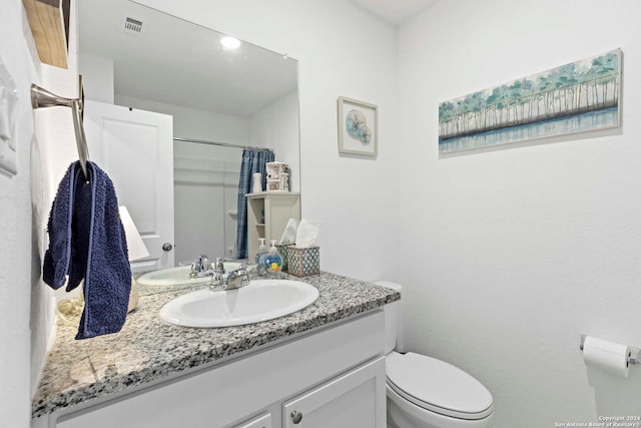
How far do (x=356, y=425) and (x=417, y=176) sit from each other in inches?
54.3

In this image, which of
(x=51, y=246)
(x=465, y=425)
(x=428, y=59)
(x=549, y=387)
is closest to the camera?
(x=51, y=246)

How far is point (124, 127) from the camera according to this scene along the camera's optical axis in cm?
104

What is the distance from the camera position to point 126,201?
1048 millimetres

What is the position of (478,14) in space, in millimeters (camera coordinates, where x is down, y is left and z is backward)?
(-1057, -836, -1525)

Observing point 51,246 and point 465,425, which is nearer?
point 51,246

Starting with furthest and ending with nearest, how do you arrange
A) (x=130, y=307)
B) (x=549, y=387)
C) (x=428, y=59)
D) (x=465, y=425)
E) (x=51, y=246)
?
(x=428, y=59)
(x=549, y=387)
(x=465, y=425)
(x=130, y=307)
(x=51, y=246)

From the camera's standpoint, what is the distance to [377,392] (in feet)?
3.30

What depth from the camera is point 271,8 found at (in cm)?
139

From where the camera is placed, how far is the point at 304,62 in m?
1.50

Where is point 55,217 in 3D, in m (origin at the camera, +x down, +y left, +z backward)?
(0.01, 0.49, -0.53)

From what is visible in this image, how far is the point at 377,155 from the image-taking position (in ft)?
5.95

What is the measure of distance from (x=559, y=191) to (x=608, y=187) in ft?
0.51

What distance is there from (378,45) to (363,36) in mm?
134

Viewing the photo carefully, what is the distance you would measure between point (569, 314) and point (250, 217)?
4.83 ft

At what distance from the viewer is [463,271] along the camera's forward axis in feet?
5.32

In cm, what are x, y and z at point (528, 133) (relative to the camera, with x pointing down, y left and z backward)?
(-38, -98, -135)

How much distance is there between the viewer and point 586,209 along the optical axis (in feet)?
3.95

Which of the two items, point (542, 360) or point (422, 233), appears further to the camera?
point (422, 233)

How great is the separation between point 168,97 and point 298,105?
0.60 meters

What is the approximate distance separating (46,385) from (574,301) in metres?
1.74

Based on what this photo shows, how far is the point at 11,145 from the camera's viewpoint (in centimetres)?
36
